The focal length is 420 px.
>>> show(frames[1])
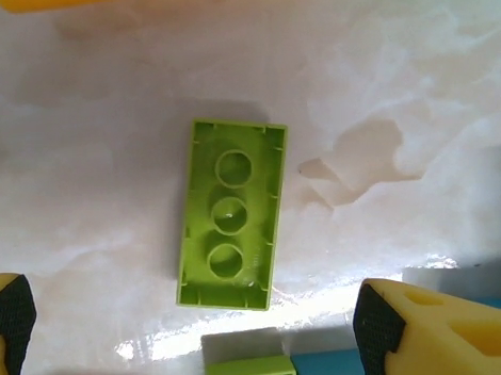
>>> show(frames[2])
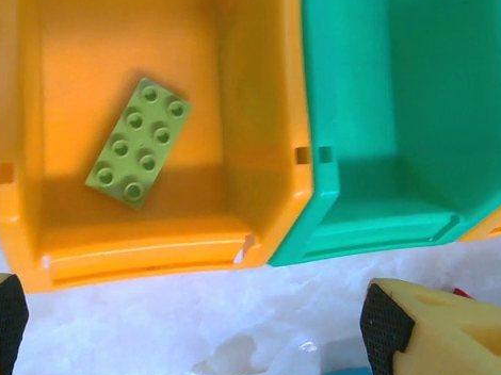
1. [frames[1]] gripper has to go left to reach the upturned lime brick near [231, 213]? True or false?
False
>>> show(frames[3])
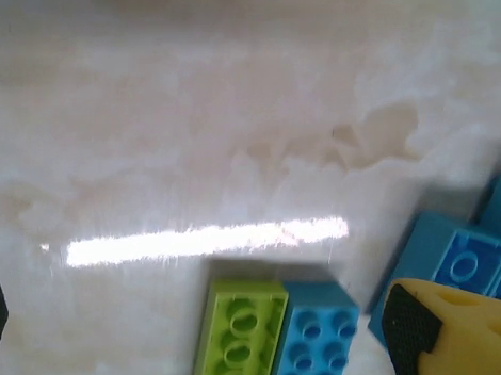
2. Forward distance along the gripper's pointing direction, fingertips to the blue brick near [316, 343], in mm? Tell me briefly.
53mm along the approach axis.
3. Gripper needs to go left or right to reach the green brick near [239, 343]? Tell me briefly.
The answer is right.
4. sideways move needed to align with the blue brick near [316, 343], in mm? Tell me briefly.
It's 53mm to the right.
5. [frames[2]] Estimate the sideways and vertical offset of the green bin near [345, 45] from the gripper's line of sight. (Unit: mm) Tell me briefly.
Just 98mm to the right and 11mm up.
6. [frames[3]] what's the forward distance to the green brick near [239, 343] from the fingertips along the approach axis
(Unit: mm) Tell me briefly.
Approximately 54mm.
